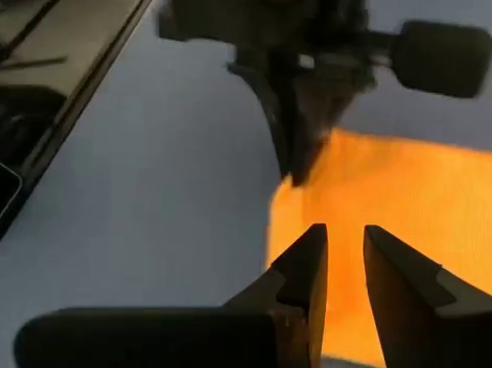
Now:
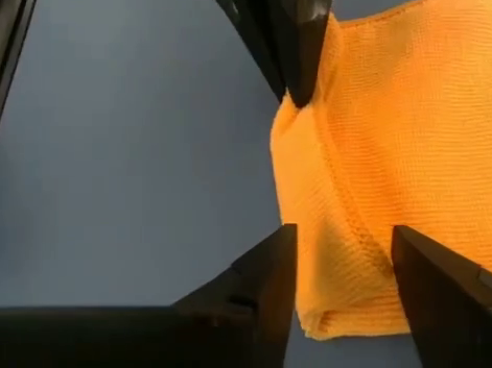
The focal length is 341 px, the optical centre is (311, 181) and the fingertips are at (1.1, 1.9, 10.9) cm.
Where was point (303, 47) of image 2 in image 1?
[308, 154]
